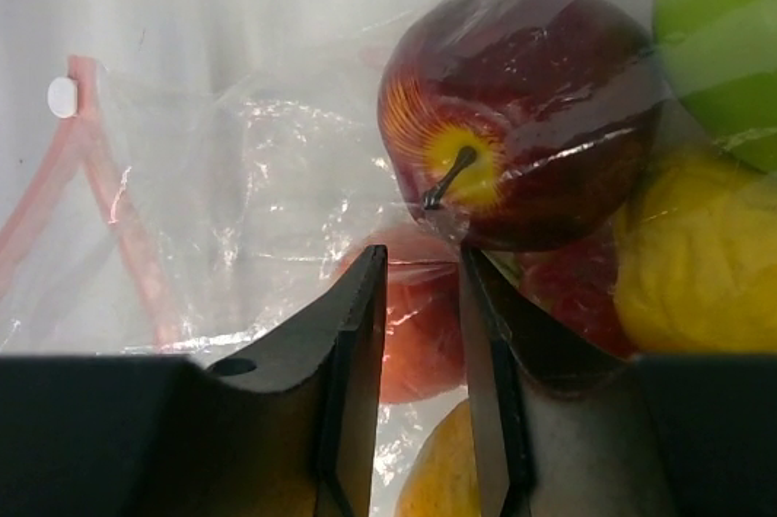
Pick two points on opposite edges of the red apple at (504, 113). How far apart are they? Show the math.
Physical span: about 6.9 cm
Opposite edges: (378, 105), (656, 123)
Span in pixels = sqrt((656 - 378)^2 + (123 - 105)^2) = 279 px
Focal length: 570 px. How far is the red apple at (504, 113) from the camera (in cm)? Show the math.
Distance = focal length * physical span / span in pixels = 570 * 6.9 / 279 = 14.1 cm
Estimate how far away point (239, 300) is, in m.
0.29
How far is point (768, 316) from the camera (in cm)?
12.5
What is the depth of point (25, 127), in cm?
39.8
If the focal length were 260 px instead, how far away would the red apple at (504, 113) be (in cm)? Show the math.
Distance = focal length * physical span / span in pixels = 260 * 6.9 / 279 = 6.4 cm
